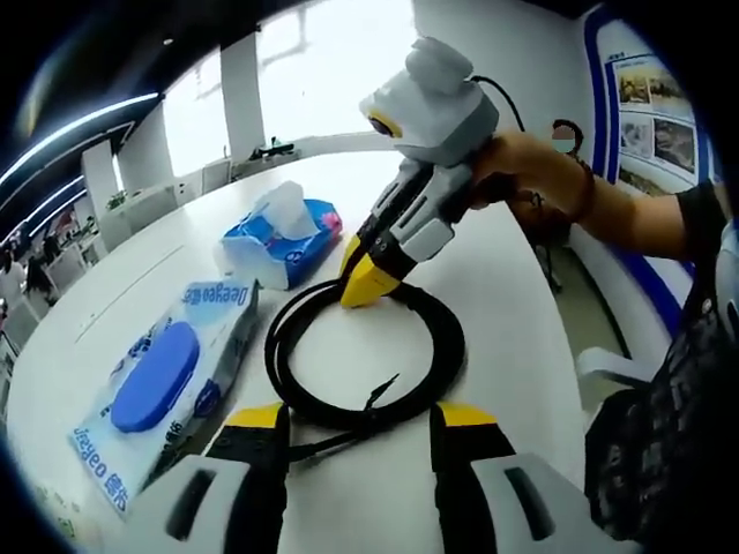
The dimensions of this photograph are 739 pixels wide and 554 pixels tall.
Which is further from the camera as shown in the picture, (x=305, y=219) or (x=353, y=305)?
(x=305, y=219)

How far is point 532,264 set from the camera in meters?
0.233

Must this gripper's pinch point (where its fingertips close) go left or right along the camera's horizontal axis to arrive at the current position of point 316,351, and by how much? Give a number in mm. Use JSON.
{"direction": "left", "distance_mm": 31}

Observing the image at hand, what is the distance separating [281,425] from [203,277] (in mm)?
251

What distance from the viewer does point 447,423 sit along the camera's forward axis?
3.42 inches

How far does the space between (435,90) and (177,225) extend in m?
0.685

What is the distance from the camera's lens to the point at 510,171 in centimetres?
13.5

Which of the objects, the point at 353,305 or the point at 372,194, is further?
the point at 372,194

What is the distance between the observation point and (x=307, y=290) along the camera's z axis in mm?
195

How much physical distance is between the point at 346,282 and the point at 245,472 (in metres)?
0.170

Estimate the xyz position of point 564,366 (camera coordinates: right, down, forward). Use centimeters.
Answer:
(14.2, 5.4, 12.6)

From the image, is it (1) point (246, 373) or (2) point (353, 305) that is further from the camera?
(2) point (353, 305)

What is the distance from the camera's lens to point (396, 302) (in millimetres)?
197

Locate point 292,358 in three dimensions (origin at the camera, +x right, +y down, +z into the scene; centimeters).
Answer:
(-5.0, 4.6, 15.6)

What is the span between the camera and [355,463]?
0.099 m

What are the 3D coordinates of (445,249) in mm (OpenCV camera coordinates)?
(89, -47, 266)

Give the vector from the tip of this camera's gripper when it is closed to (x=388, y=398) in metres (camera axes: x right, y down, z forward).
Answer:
(0.015, 0.011, 0.005)

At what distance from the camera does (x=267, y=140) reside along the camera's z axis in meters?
2.075

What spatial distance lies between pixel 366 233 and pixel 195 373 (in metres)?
0.169

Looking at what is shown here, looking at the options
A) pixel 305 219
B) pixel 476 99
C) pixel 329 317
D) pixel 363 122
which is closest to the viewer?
pixel 476 99

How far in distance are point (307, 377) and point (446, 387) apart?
8.4cm

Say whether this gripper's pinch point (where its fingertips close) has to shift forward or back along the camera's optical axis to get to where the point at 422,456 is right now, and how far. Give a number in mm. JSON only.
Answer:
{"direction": "back", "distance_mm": 25}

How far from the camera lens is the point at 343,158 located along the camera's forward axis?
109.2cm

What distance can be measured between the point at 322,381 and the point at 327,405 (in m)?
0.025

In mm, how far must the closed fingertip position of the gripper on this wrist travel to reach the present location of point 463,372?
65

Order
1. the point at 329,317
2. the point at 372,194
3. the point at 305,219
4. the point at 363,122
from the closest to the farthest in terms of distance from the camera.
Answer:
the point at 329,317 < the point at 305,219 < the point at 372,194 < the point at 363,122

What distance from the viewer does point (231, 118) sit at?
192.6cm
